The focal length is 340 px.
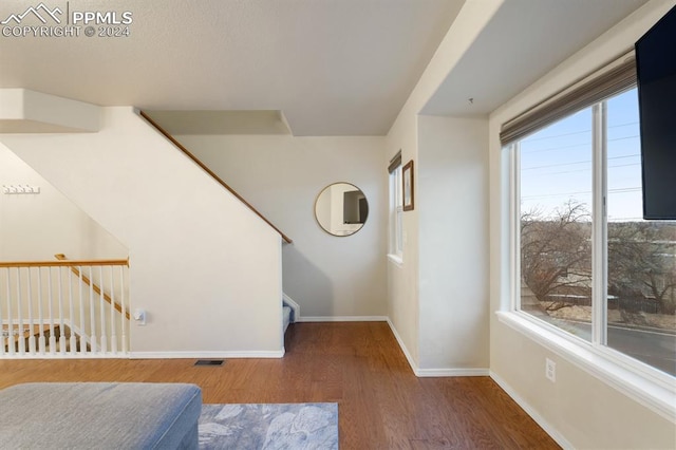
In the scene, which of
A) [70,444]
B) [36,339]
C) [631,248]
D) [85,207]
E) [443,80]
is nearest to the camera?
[70,444]

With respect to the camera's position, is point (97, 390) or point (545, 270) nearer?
point (97, 390)

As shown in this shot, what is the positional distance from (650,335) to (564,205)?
2.58 ft

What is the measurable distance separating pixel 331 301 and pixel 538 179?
280cm

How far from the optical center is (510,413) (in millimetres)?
2172

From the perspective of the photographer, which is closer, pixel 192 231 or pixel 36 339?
pixel 192 231

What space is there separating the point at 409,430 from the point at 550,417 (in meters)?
0.82

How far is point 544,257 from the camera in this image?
7.14 feet

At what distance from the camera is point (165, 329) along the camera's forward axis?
315 cm

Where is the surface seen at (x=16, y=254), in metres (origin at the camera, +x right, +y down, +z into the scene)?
(-3.97, 0.36, 4.15)

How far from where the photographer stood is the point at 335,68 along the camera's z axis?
233cm

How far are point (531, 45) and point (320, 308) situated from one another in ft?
11.4

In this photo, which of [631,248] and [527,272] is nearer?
[631,248]

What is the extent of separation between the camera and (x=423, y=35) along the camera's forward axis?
76.2 inches

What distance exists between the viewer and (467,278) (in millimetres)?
2695

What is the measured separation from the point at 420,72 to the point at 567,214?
4.46 feet

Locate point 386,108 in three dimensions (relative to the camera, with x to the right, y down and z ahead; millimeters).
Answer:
(454, -1103, 3176)

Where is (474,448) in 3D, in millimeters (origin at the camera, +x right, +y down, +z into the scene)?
(754, 1231, 1852)

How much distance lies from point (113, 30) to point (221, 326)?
244 cm

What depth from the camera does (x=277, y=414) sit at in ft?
7.19

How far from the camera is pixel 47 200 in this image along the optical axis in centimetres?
416

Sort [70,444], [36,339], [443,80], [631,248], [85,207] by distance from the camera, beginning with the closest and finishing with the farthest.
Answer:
[70,444] → [631,248] → [443,80] → [85,207] → [36,339]

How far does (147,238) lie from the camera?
3.13 meters
